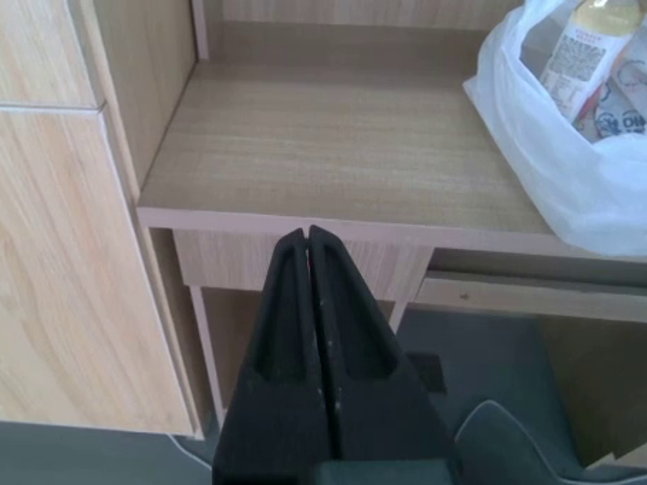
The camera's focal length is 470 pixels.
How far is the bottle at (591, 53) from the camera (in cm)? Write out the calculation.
Actual span ≈ 6.3 cm
Edges: (562, 36), (612, 66)
Span in the image = sqrt((612 - 562)^2 + (66 - 36)^2) = 58 px
Depth = focal length * actual span / span in the image = 470 * 6.3 / 58 = 51.1 cm
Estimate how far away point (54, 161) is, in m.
0.46
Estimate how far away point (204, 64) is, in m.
0.68
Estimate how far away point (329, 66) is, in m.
0.69
